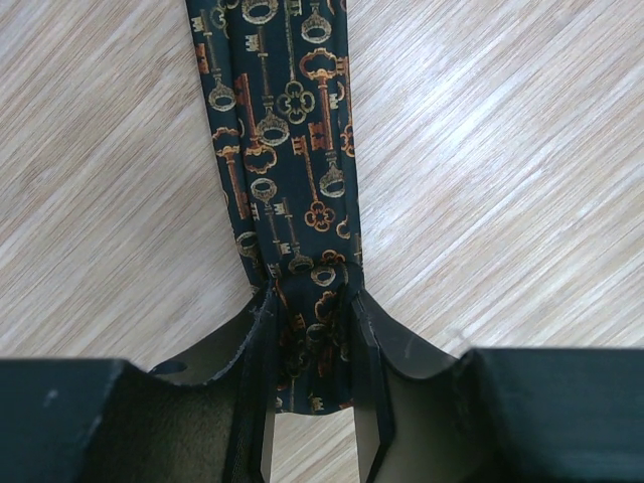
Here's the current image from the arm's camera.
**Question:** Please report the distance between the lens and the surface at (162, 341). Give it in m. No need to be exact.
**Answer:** 0.15 m

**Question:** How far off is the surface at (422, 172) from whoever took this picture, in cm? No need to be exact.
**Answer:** 15 cm

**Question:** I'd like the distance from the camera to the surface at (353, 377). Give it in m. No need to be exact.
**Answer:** 0.12 m

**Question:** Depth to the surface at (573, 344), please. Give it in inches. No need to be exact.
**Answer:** 7 in

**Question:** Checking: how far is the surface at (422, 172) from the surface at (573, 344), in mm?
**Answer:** 108 mm

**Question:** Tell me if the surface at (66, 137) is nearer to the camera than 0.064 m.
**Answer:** No

